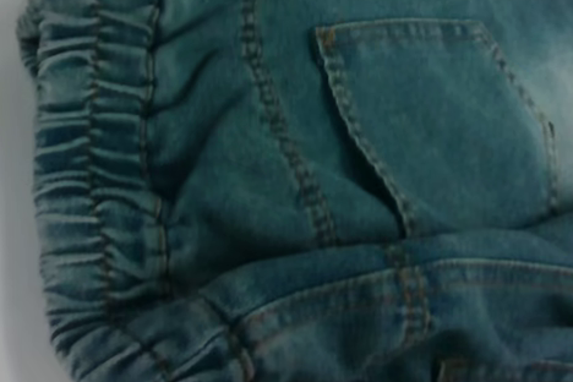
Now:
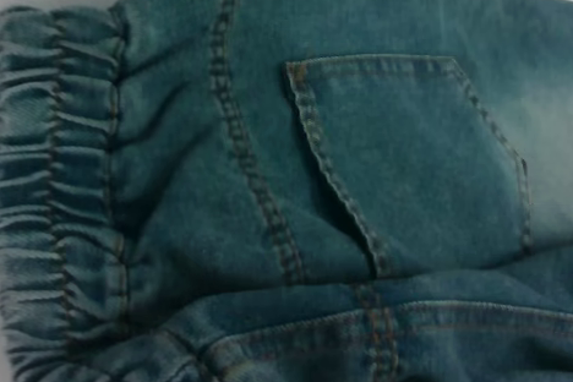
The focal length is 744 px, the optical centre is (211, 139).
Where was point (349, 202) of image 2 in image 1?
[378, 165]
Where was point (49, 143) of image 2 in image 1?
[88, 110]
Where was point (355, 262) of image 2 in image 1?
[385, 223]
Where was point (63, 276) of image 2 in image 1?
[101, 238]
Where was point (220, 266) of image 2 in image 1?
[255, 227]
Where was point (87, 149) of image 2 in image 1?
[124, 116]
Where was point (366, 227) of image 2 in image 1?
[396, 189]
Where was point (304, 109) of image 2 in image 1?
[333, 74]
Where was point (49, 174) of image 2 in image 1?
[88, 140]
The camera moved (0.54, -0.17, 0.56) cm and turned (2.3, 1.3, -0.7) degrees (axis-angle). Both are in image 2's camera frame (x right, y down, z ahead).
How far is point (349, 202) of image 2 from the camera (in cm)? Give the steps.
Same point in image 1: (378, 165)
Lens distortion: small
With the camera's turn undone = (378, 165) rotated by (-2.3, -1.3, 0.7) degrees = (360, 197)
Disparity in x = 360 − 349 = 11 px
Pixels from centre = 360 − 211 = 149 px
Depth = (focal length × move right − pixels from centre × move ahead) ÷ disparity = (744 × 0.54 − 149 × 0.56) ÷ 11 = (401.76 − 83.44) ÷ 11 = 318.32 ÷ 11 = 28.9 cm
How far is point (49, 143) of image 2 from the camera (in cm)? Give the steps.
Same point in image 1: (88, 110)
Lens distortion: small
With the camera's turn undone = (88, 110) rotated by (-2.3, -1.3, 0.7) degrees = (71, 138)
Disparity in x = 71 − 49 = 22 px
Pixels from centre = 71 − 211 = -140 px
Depth = (focal length × move right − pixels from centre × move ahead) ÷ disparity = (744 × 0.54 − (-140) × 0.56) ÷ 22 = (401.76 − (-78.4)) ÷ 22 = 480.16 ÷ 22 = 21.8 cm
